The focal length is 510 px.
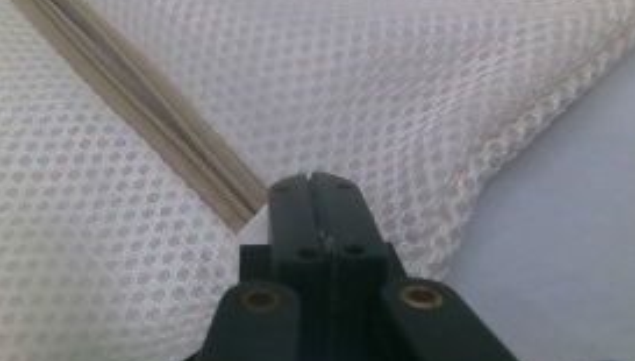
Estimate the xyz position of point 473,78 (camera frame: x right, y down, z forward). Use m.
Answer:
(0.033, -0.022, 0.111)

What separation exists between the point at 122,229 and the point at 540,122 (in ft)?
0.291

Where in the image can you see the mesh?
(354, 38)

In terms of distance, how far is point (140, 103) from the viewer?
115 mm

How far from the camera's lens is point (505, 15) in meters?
0.124

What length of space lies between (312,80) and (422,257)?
0.149 feet

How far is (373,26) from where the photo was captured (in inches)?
4.80

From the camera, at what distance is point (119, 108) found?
4.42 inches

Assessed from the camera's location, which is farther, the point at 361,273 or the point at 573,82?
the point at 573,82

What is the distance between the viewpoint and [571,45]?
117 mm

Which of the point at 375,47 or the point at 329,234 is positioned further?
the point at 375,47

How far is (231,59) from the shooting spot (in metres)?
0.117

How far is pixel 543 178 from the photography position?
0.125 m

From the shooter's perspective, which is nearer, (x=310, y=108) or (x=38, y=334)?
(x=38, y=334)

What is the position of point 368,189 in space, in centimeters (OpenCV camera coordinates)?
(1.0, 0.2, 10.1)

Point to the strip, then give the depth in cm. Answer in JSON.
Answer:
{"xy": [108, 59], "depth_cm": 12.5}

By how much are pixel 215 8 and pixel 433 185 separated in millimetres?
71

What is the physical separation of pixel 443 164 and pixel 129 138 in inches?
2.49

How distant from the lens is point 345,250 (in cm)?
7.4
